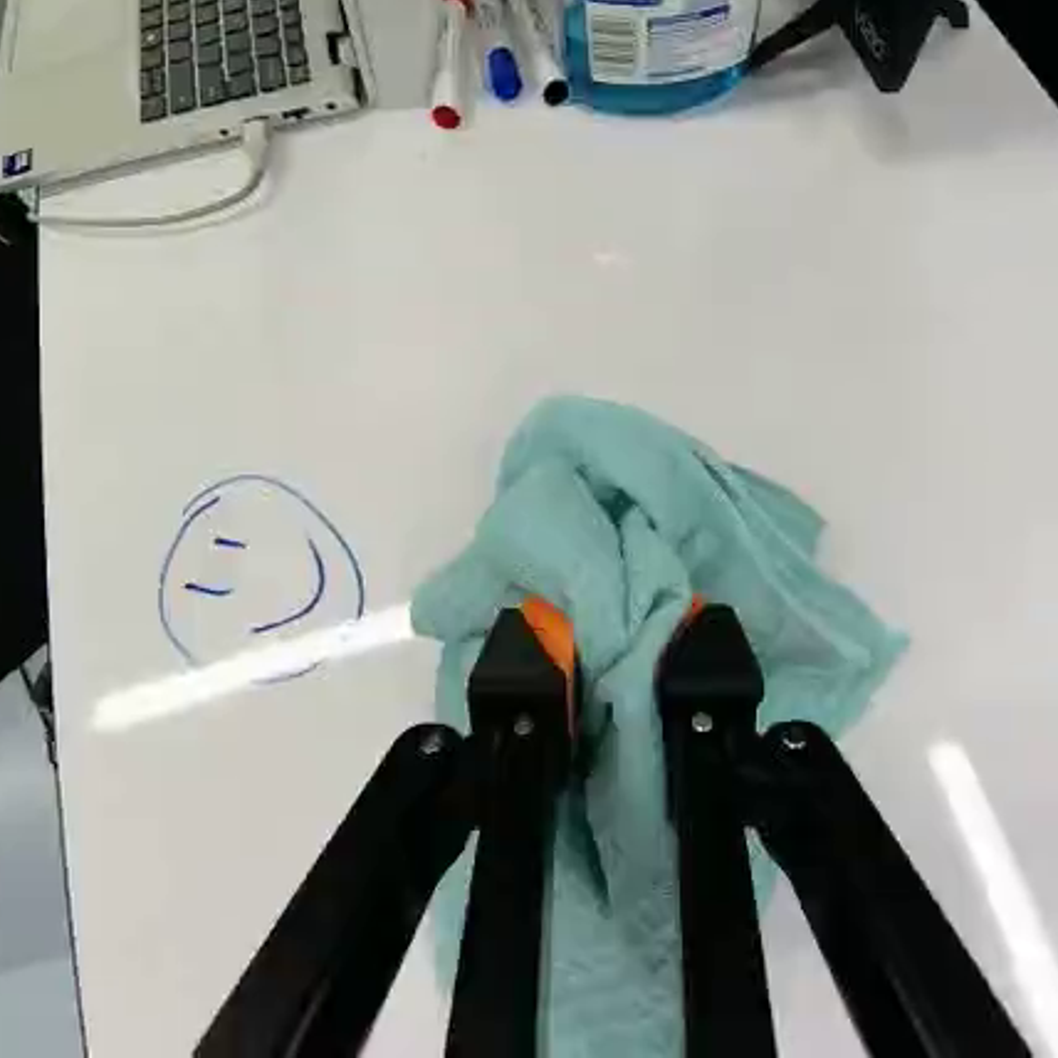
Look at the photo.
**Would the left arm have the shorter reach to the doodle, if arms stood at the photo's left and right edges?**
Yes

**Of the two upright gridlines in a rule-of-thirds overlay, which one, left or right, is closer to the doodle?**
Left

